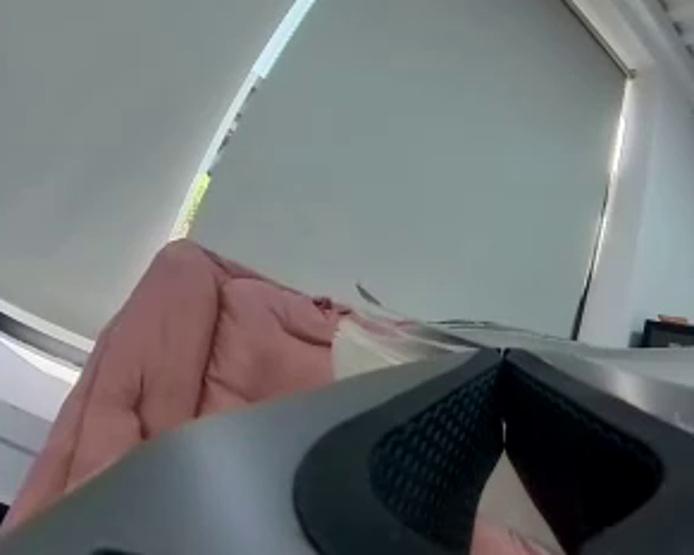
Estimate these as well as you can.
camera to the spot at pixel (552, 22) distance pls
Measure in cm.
123.5 cm

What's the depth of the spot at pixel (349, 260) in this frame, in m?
1.140 m

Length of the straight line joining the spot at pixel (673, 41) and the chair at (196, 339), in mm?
2633 mm

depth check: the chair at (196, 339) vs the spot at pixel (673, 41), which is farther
The spot at pixel (673, 41)

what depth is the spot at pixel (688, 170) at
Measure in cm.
155.5 cm

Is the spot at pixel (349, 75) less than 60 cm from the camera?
No

